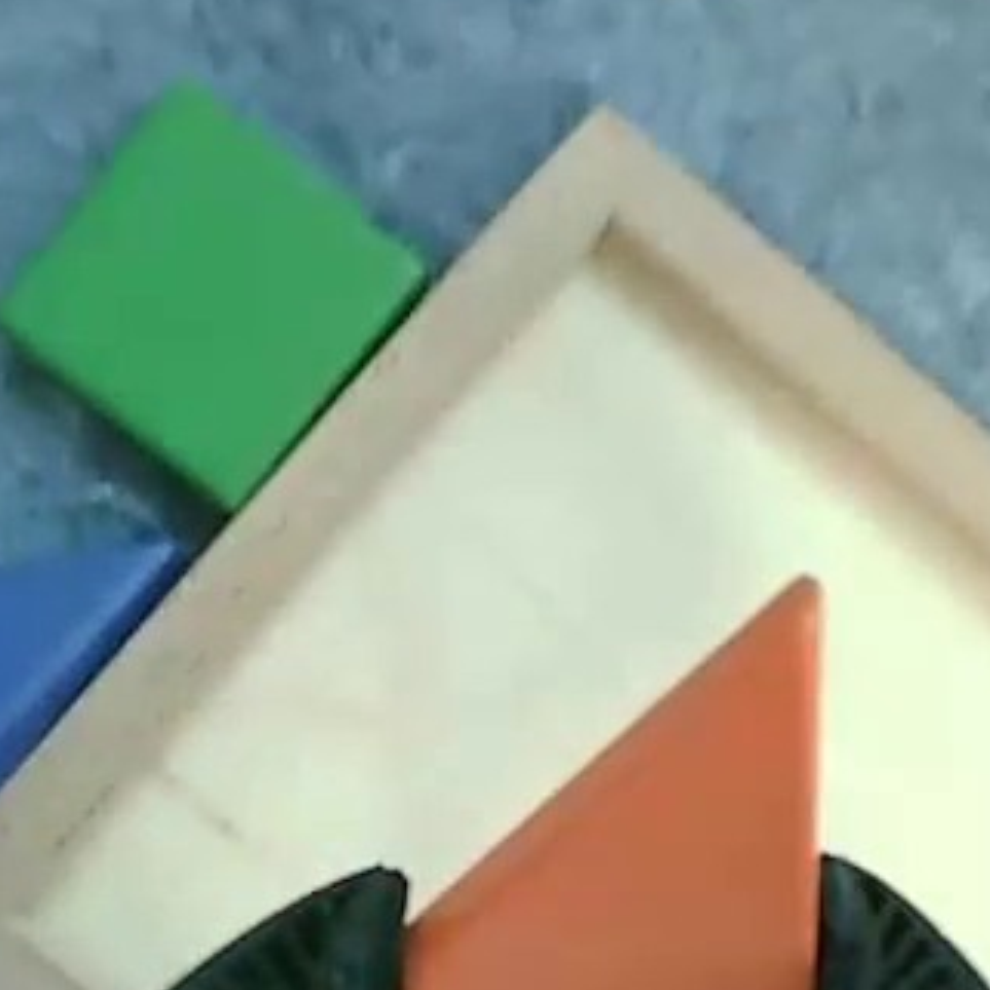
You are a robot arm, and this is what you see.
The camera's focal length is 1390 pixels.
With the origin at the orange parallelogram and x increasing to the right in the image, is the green square's x coordinate negative or positive?
A. negative
B. positive
A. negative
If objects were handed over in order from the top of the image to the bottom, which of the orange parallelogram or the green square would be handed over last?
A. the green square
B. the orange parallelogram
B. the orange parallelogram
Counting sideways only, which of the green square or the orange parallelogram sits farther from the left side of the frame?
A. the green square
B. the orange parallelogram
B. the orange parallelogram
